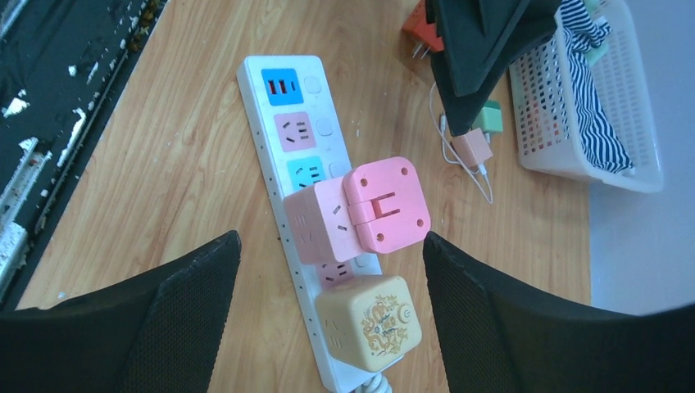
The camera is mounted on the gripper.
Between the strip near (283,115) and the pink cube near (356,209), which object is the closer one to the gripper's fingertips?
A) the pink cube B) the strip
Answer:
A) the pink cube
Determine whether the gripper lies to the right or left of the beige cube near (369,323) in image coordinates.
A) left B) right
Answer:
A) left
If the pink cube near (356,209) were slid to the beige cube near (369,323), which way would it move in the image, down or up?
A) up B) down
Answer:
B) down
